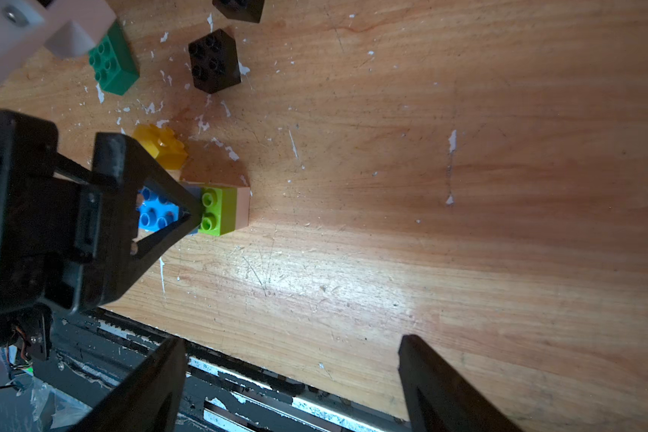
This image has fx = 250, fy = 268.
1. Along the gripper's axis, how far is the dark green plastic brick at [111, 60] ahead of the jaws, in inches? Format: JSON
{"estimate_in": 7.8}
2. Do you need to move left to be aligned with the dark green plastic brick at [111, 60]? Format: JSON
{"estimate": true}
